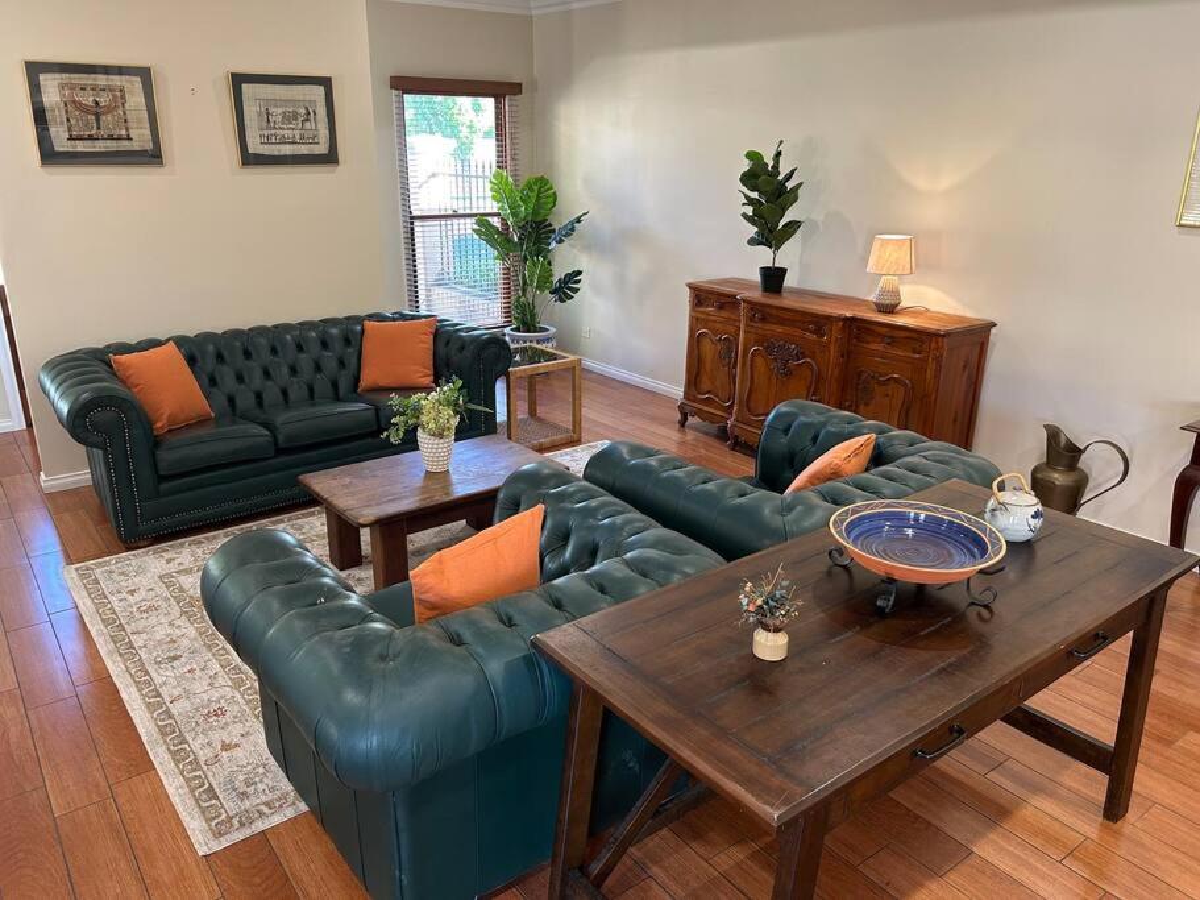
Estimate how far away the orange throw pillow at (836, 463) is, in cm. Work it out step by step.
Opposite edges: (785, 493), (875, 434)
Real size ≈ 38.3 cm
Size in the image = √((875 - 785)² + (493 - 434)²) = 108 px
Focal length ≈ 890 px
Depth = focal length · real size / size in the image = 890 · 38.3 / 108 = 315.6 cm
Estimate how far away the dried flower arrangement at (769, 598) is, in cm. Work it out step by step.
Opposite edges: (741, 614), (796, 590)
Real size ≈ 12.4 cm
Size in the image = √((796 - 741)² + (614 - 590)²) = 60 px
Depth = focal length · real size / size in the image = 890 · 12.4 / 60 = 183.9 cm
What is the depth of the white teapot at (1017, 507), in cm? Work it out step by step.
Opposite edges: (1013, 472), (1013, 542)
Real size ≈ 18.6 cm
Size in the image = 542 - 472 = 70 px
Depth = focal length · real size / size in the image = 890 · 18.6 / 70 = 236.5 cm
